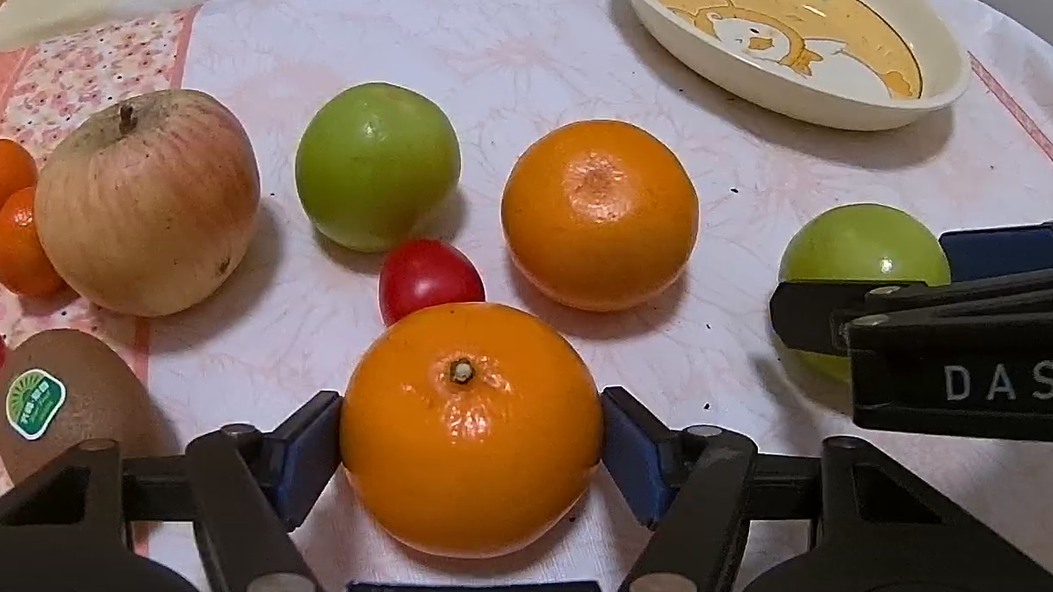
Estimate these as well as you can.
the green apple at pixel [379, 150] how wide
52 mm
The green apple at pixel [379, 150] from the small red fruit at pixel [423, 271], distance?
38 mm
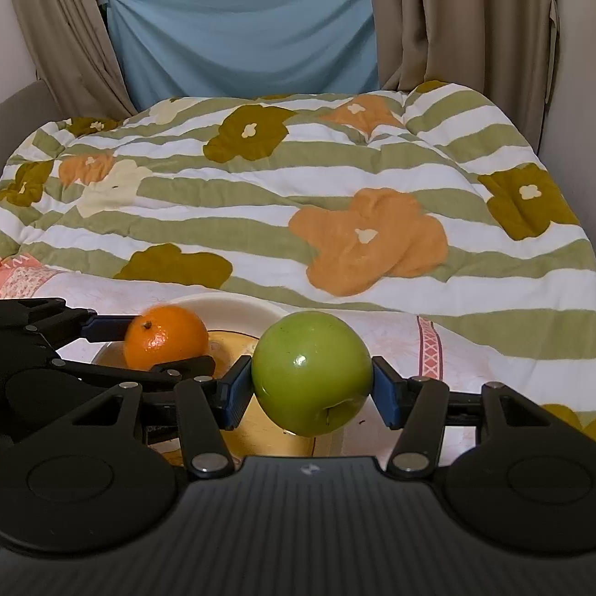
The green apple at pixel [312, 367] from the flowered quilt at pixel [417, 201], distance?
557 mm
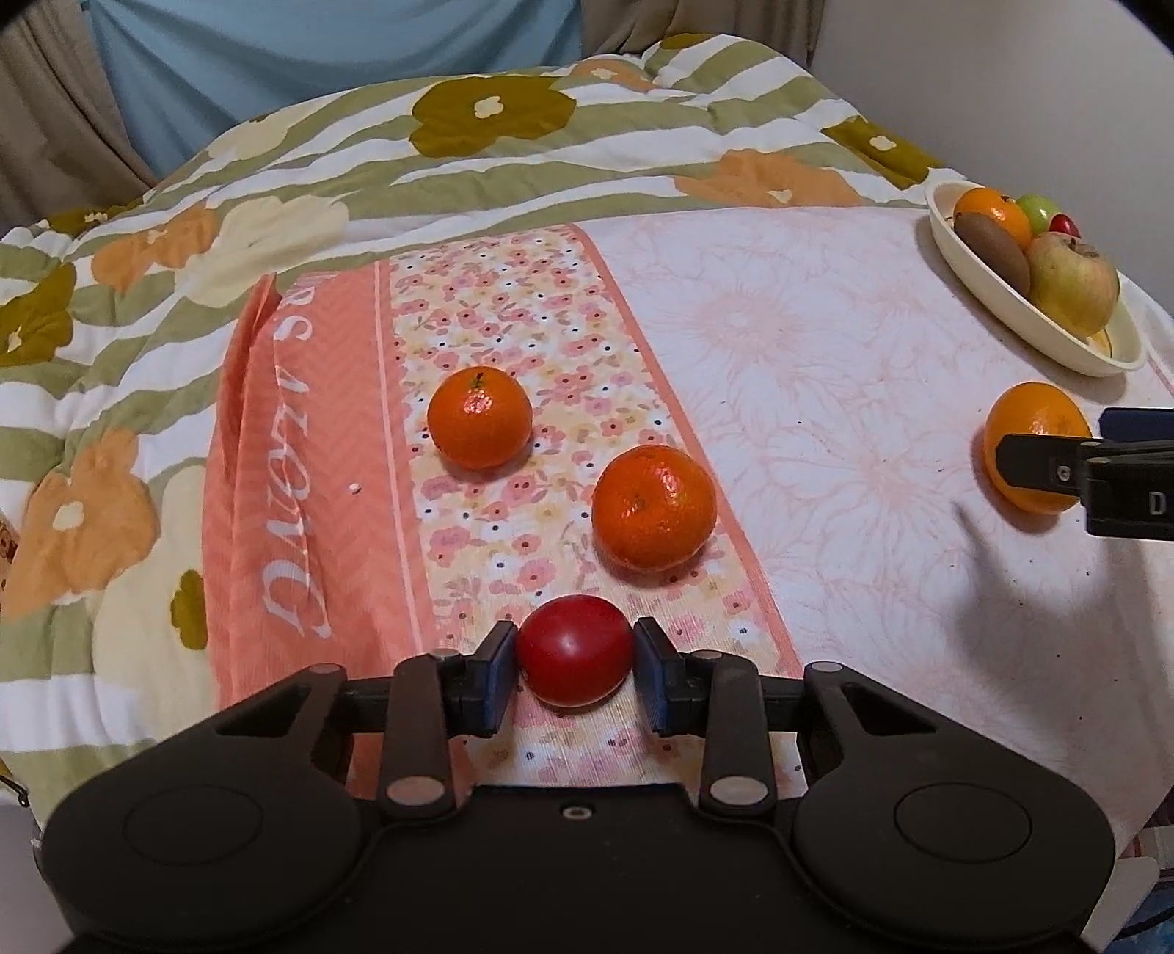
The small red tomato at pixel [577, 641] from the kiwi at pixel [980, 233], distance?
318 mm
